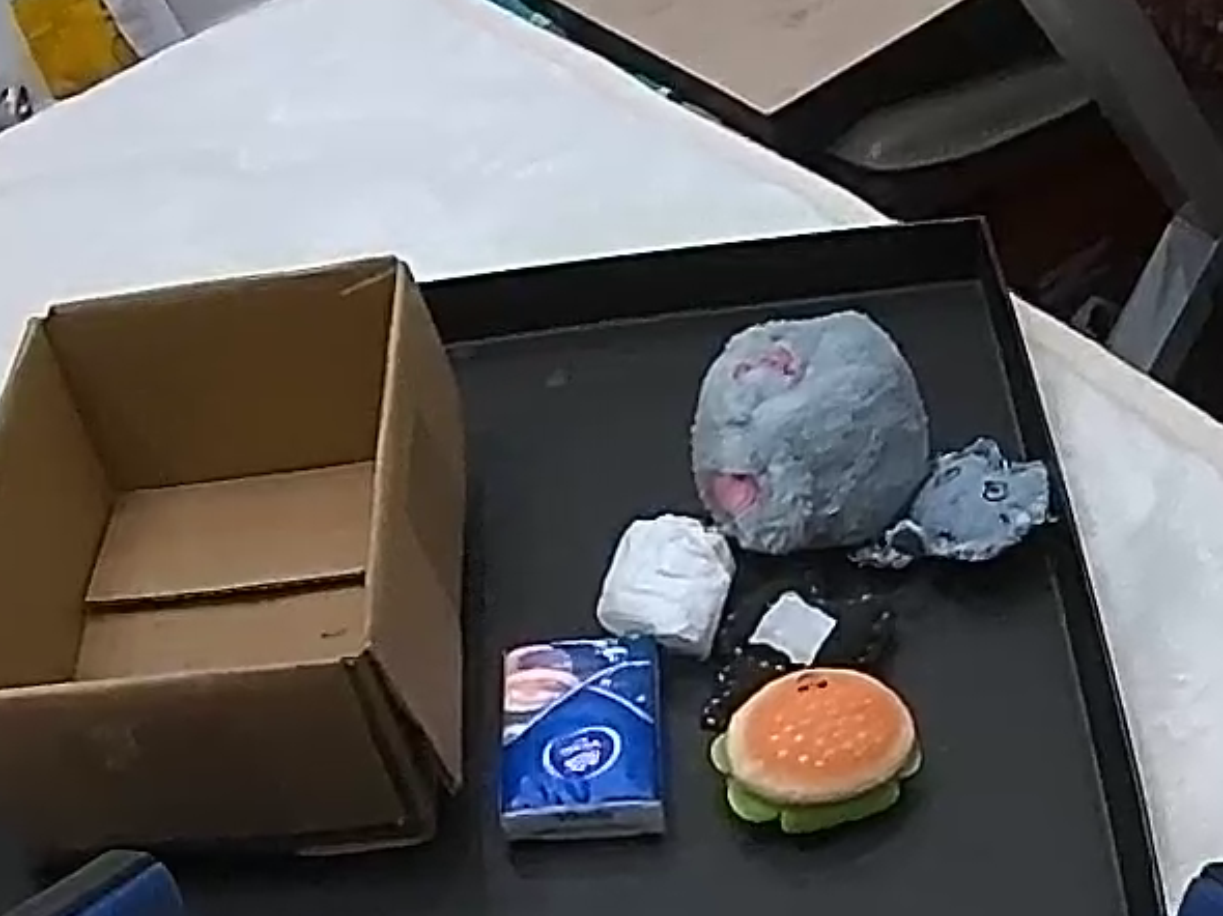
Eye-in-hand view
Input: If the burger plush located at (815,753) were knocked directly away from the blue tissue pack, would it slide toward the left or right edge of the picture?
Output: right
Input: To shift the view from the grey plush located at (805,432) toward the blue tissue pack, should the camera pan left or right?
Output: left
